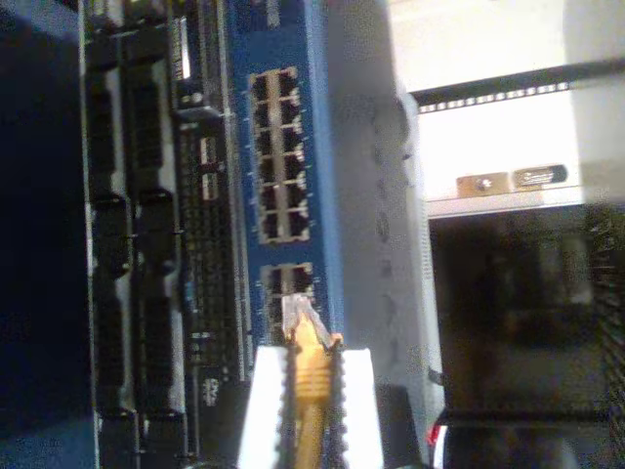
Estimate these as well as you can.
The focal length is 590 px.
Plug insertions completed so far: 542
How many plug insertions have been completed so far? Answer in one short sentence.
So far, 542 plug insertions have been completed.
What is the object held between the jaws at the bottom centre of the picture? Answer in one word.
Cable
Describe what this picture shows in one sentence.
A gripper holds a yellow-orange network cable with a clear plug up to the ports of a blue network switch, with dark rack equipment beside it.
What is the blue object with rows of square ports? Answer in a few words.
A network switch
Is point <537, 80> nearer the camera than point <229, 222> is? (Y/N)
N.
